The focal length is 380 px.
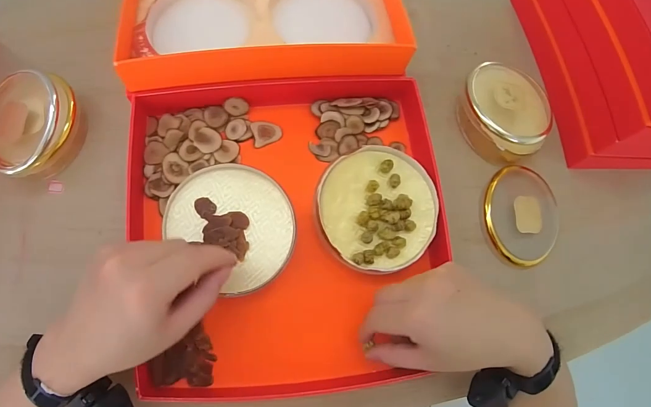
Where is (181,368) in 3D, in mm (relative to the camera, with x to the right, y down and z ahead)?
(-129, 157, 313)

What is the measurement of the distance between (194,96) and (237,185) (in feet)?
0.350

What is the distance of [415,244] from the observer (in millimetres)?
346

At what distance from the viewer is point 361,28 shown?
38.7 cm

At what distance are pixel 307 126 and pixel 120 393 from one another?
1.018ft

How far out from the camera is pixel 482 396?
0.285 m

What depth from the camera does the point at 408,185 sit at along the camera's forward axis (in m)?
0.359

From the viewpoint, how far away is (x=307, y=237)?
370 mm

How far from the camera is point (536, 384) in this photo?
27.6cm

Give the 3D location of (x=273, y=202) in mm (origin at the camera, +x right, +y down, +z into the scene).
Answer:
(-46, -1, 333)

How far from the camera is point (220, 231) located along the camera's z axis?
0.317 metres

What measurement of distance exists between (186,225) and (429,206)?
0.225 meters

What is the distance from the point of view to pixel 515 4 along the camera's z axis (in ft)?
1.635

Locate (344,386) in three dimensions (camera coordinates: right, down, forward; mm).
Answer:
(21, 159, 306)

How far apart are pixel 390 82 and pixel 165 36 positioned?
24.7 cm

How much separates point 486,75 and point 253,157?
0.280 metres

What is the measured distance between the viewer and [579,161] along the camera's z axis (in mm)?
425
